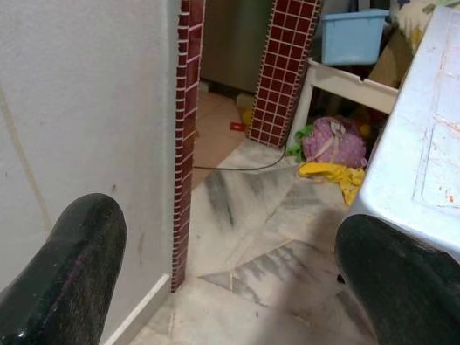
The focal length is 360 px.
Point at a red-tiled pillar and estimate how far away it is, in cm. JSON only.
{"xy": [293, 19], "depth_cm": 129.3}
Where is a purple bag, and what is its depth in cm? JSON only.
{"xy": [334, 141], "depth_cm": 145.2}
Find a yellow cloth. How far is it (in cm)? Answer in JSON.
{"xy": [350, 178], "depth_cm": 145.1}
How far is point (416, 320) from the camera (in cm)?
7.1
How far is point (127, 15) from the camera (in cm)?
46.5
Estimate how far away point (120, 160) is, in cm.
57.8
